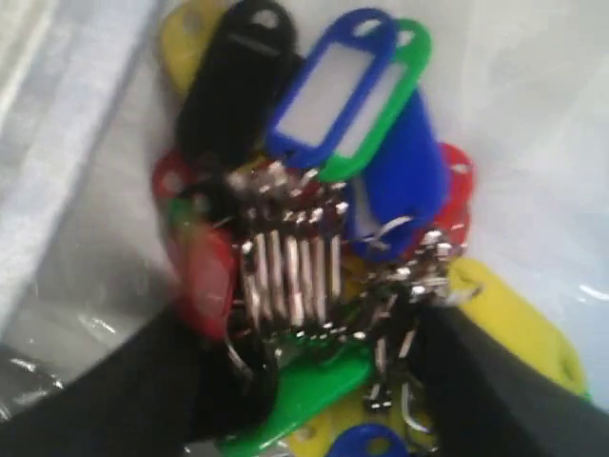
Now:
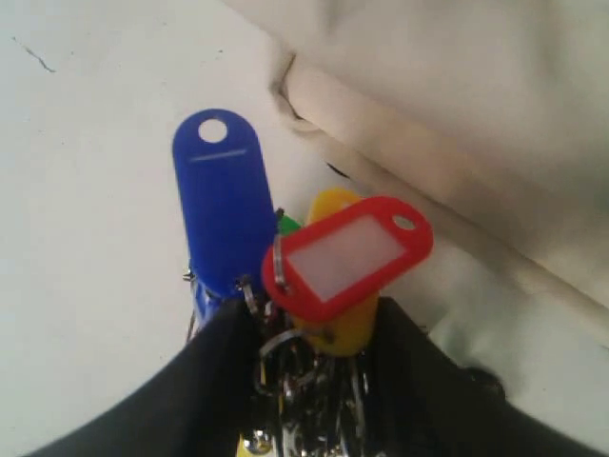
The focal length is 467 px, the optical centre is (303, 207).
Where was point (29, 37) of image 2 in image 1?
out of view
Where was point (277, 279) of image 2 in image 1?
moved
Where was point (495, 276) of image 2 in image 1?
out of view
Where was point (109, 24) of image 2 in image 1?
out of view
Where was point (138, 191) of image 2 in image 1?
out of view
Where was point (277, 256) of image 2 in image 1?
moved
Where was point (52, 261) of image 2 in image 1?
out of view
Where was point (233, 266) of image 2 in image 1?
moved
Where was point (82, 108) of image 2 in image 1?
out of view
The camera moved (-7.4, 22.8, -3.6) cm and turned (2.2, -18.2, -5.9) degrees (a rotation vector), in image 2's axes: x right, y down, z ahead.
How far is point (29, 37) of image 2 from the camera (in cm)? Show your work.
Same point in image 1: out of view, so can't triangulate
Depth by eye ≈ 29.5 cm
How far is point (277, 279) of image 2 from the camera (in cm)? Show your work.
Same point in image 1: it moved, so can't triangulate
Depth by eye ≈ 9.9 cm
